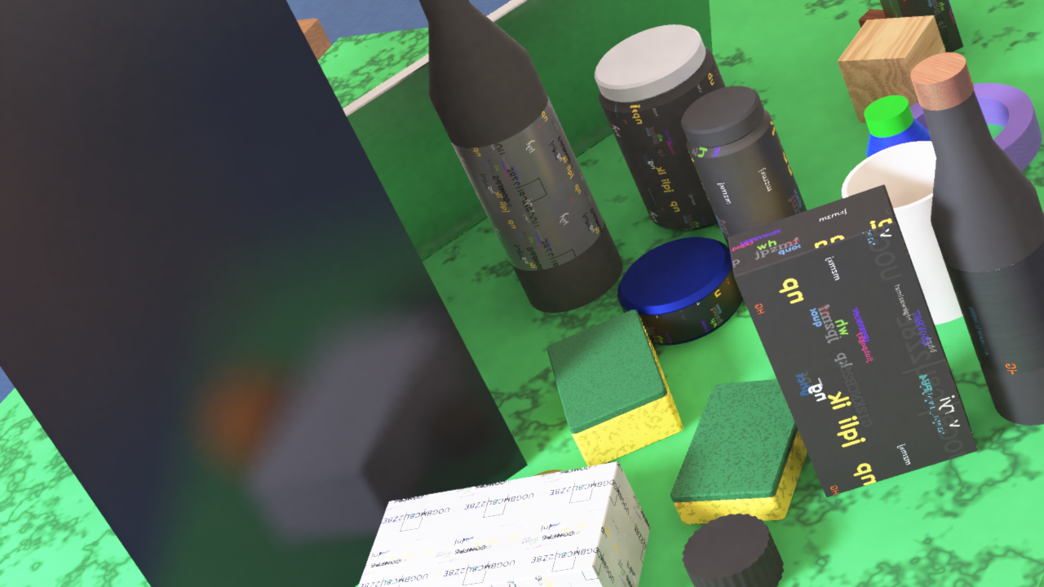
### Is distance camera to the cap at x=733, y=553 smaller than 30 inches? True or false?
false

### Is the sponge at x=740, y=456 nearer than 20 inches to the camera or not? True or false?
false

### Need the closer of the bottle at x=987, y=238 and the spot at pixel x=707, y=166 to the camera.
the bottle at x=987, y=238

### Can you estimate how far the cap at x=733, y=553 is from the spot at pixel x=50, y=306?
16.3 inches

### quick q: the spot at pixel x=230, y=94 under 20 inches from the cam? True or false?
false

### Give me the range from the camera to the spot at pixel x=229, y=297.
46.0 inches

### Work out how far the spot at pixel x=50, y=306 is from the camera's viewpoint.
44.1 inches

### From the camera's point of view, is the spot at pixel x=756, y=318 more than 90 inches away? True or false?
false

